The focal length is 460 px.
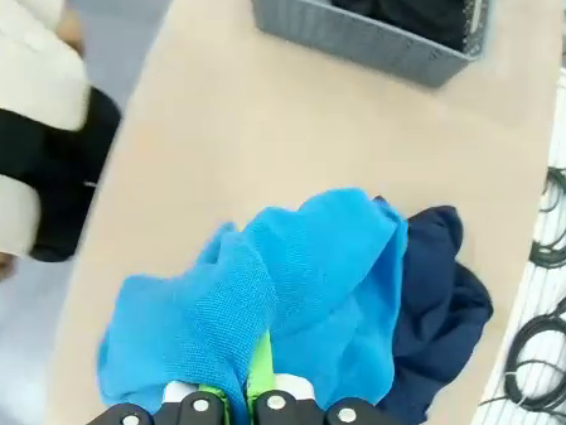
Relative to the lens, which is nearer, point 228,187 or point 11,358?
point 228,187

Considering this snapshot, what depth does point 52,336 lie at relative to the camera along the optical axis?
140.1 centimetres

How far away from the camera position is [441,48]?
18.98 inches

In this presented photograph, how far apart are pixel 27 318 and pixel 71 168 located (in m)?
0.968

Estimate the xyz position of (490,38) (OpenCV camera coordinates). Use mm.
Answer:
(318, -266, 618)

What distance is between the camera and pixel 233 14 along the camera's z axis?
609 mm

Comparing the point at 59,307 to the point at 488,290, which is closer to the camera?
the point at 488,290

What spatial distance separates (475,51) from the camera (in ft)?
1.647

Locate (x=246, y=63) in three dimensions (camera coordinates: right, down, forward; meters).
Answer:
(-0.049, -0.203, 0.603)

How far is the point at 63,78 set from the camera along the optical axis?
2.097ft

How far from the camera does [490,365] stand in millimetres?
575

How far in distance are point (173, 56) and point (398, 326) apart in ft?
1.512

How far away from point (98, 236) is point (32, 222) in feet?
0.616

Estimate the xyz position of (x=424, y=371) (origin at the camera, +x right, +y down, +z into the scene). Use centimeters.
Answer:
(17.0, 18.8, 50.9)

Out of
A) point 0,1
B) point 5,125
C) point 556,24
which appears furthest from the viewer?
point 556,24

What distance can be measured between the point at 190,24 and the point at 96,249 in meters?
0.339

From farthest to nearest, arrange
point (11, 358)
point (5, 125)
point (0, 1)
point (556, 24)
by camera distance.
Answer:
point (11, 358) > point (556, 24) > point (5, 125) > point (0, 1)

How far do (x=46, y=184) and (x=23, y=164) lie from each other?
0.307ft

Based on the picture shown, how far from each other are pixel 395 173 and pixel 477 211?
128 millimetres

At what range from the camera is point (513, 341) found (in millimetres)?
713

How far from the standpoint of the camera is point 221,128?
595 millimetres

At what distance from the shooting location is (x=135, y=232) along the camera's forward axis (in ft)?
1.907

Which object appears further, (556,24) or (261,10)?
(556,24)
